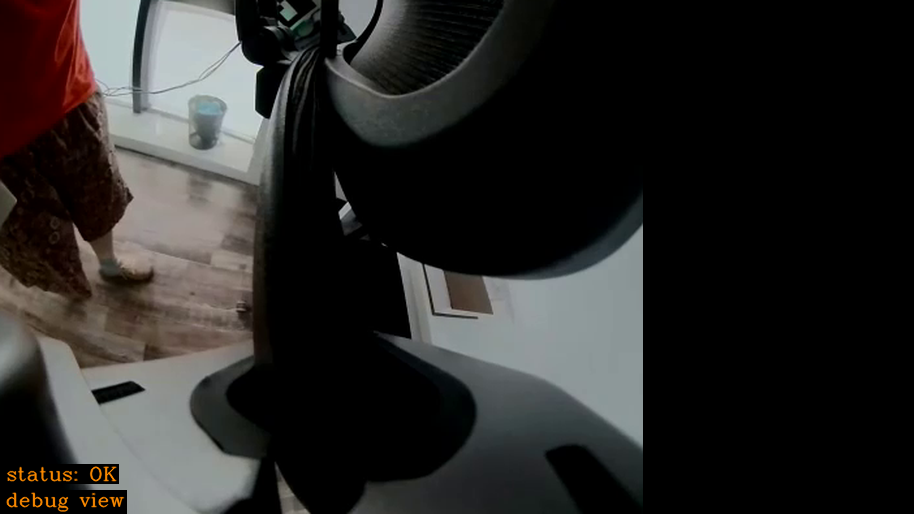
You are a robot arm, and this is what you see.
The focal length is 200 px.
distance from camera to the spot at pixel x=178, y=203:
95.9 centimeters
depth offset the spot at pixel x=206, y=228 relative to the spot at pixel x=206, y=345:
21.2 centimeters
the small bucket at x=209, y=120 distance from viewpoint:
90.2 centimeters
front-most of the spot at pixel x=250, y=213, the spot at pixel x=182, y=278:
the spot at pixel x=182, y=278
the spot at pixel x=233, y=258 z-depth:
100.9 centimeters
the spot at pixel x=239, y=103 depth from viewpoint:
93.2 centimeters
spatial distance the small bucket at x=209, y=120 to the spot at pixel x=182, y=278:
89.0 centimeters
